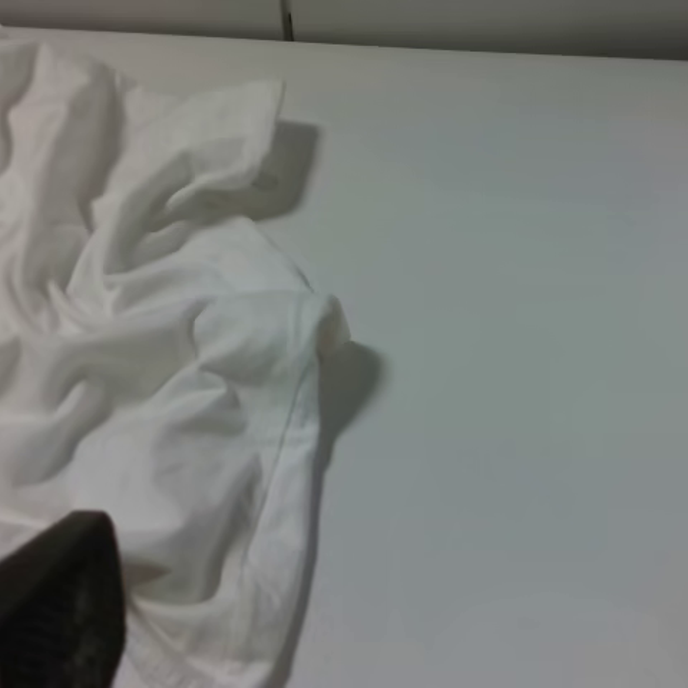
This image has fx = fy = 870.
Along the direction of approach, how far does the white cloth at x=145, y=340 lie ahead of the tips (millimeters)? about 296 millimeters
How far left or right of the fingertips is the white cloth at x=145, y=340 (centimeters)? left 13.0 centimeters
